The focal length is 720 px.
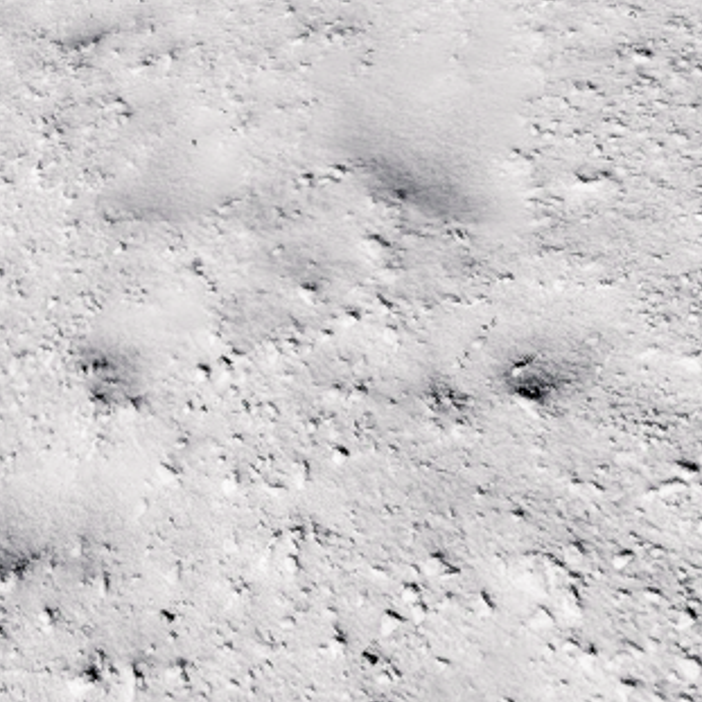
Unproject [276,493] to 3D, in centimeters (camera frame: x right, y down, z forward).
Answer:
(-35, 65, 334)

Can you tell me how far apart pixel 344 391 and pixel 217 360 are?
2.44ft

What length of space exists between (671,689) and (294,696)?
4.56ft

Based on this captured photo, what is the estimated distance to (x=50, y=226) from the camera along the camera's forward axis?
15.7ft

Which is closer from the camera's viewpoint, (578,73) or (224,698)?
(224,698)

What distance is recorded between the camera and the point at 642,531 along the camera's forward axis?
278 centimetres

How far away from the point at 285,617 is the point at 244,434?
0.89 m

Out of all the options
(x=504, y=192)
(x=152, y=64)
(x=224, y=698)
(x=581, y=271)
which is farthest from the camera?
(x=152, y=64)

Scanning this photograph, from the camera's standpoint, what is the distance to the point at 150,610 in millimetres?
3284

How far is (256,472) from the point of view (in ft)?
11.2

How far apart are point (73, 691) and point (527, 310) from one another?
267cm

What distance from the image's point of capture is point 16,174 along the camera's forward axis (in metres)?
5.22

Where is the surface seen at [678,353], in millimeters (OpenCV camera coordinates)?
(1363, 6, 3054)

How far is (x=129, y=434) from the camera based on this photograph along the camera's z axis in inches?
149

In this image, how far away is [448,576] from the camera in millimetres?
2925

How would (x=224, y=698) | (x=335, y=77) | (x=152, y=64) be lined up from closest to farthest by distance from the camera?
(x=224, y=698)
(x=335, y=77)
(x=152, y=64)

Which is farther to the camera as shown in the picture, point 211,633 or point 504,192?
point 504,192

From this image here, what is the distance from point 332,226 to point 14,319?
214 centimetres

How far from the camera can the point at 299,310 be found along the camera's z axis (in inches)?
149

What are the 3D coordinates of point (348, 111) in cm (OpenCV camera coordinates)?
(-2, -147, 439)

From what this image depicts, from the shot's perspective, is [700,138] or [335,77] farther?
[335,77]

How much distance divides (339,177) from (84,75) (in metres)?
2.70

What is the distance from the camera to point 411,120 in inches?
165
